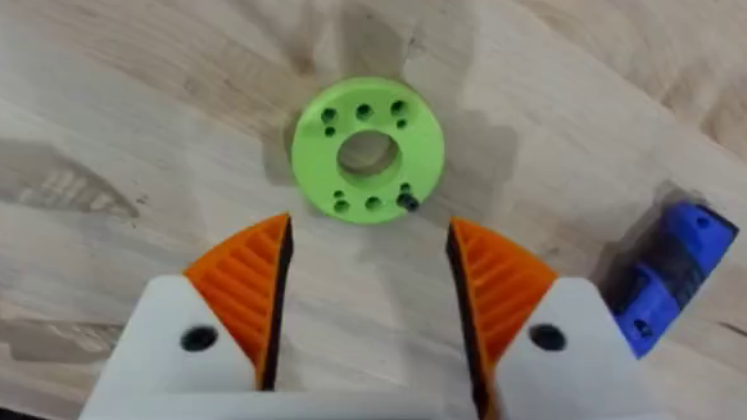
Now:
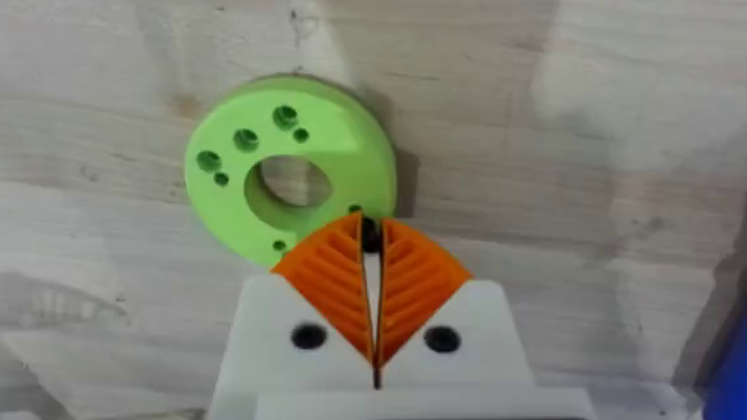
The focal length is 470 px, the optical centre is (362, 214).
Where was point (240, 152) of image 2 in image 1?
moved
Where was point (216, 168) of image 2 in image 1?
moved
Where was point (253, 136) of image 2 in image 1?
moved
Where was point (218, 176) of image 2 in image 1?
moved
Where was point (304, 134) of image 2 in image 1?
moved
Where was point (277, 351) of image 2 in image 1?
moved
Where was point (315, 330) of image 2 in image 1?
on the gripper
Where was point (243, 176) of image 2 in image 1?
moved
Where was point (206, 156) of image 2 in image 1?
moved
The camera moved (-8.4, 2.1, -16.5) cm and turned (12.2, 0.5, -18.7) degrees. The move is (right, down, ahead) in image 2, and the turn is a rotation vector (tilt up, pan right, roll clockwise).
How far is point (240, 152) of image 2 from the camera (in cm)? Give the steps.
Match in image 1: it moved, so can't triangulate
Depth by eye ≈ 18.2 cm
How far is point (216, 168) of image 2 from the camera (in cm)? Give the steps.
Match in image 1: it moved, so can't triangulate
Depth by eye ≈ 18.6 cm
